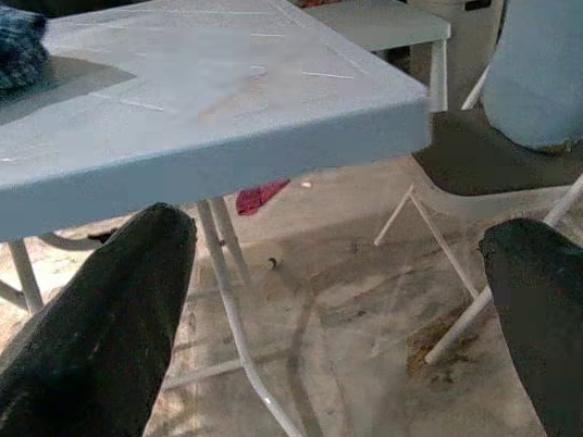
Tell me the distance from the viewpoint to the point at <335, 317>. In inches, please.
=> 43.3 in
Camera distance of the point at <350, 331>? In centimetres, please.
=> 106.4 cm
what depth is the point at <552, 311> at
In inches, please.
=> 2.9 in
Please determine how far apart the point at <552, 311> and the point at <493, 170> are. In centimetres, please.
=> 81.9 cm
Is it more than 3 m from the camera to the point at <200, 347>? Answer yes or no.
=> No
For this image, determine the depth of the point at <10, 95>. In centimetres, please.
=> 42.7 cm
